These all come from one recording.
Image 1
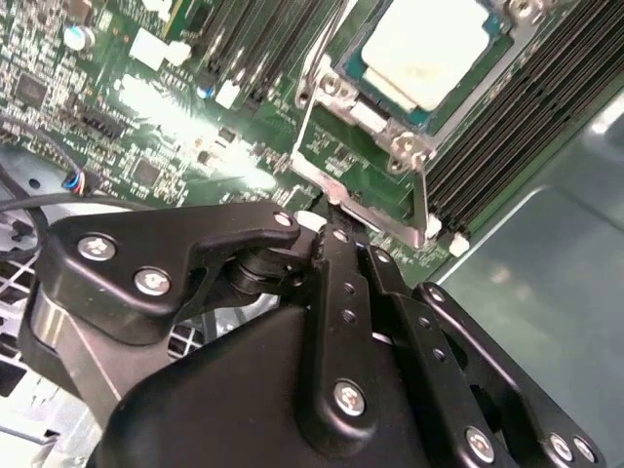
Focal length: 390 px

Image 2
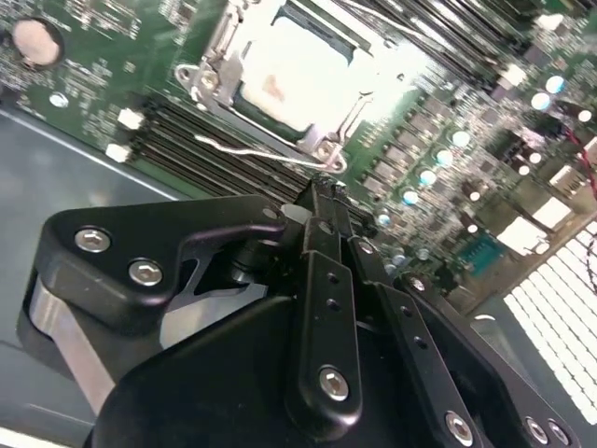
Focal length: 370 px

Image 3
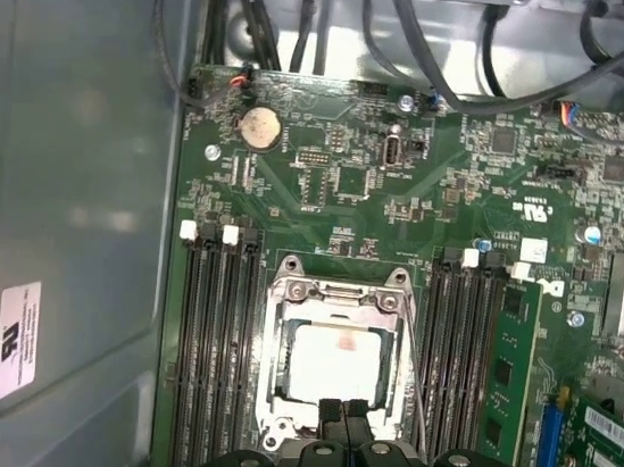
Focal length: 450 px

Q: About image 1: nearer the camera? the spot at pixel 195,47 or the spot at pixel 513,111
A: The spot at pixel 195,47
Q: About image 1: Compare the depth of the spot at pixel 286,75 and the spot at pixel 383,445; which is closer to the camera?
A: The spot at pixel 383,445
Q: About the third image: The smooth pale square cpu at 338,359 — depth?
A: Approximately 223 mm
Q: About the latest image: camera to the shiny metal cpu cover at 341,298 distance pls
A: Approximately 224 mm
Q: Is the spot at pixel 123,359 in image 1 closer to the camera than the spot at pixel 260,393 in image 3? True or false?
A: True
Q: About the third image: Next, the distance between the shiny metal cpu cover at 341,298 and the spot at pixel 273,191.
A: Approximately 64 mm
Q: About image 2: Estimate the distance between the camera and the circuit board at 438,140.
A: Approximately 203 mm
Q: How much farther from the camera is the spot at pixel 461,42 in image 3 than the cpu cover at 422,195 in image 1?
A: 49 mm
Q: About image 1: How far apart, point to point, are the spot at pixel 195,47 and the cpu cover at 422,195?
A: Approximately 122 mm
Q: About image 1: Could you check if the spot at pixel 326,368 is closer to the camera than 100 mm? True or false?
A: True
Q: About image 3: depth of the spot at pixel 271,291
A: Approximately 226 mm
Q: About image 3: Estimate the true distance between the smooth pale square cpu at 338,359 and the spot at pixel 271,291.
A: Approximately 48 mm
